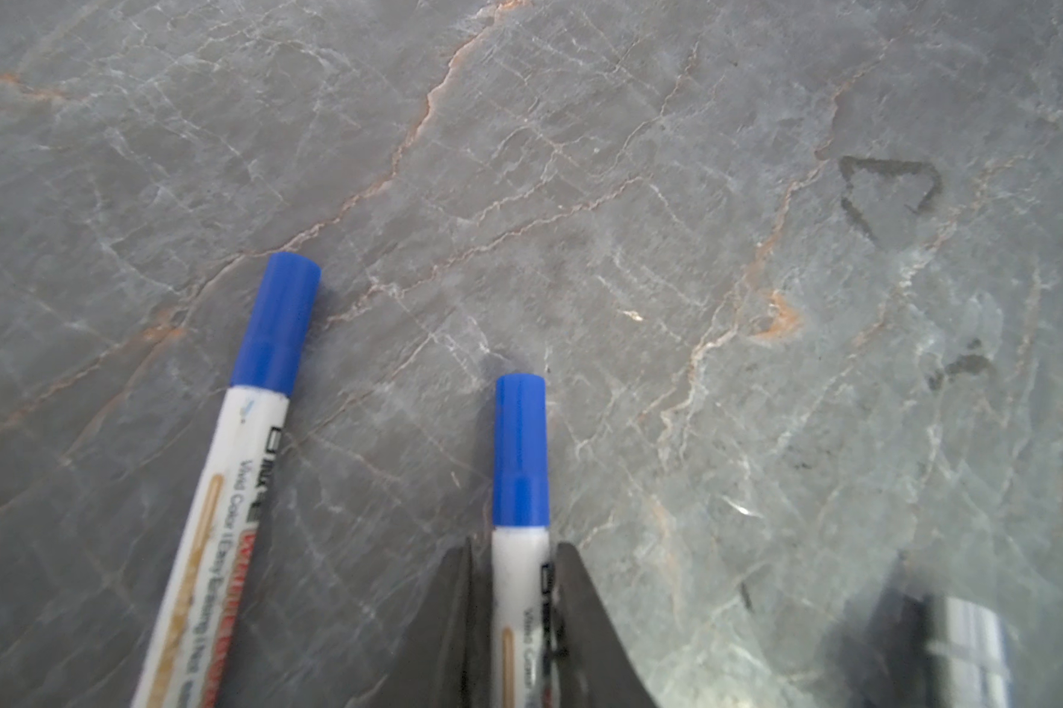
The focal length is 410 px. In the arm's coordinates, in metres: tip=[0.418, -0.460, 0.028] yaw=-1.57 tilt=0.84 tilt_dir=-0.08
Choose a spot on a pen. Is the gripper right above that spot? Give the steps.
Pen: pixel (184, 664)
Where the gripper would land: (499, 576)
Gap right in the picture ~ -0.063 m
Gap up in the picture ~ -0.013 m
Picture right, in the arm's axes = (cos(yaw), sin(yaw)) = (cos(-1.57), sin(-1.57)) = (0.001, -1.000)
Picture up, in the arm's axes = (-sin(yaw), cos(yaw)) = (1.000, 0.001)
Move = gap right * picture right + gap up * picture up = -0.063 * (0.001, -1.000) + (-0.013) * (1.000, 0.001) = (-0.013, 0.063) m
New position = tip + move = (0.418, -0.460) + (-0.013, 0.063) = (0.405, -0.397) m
Length of the move = sqrt((-0.013)**2 + 0.063**2) = 0.064 m
Lined up (within 0.02 m)? 0.064 >= 0.02, so no
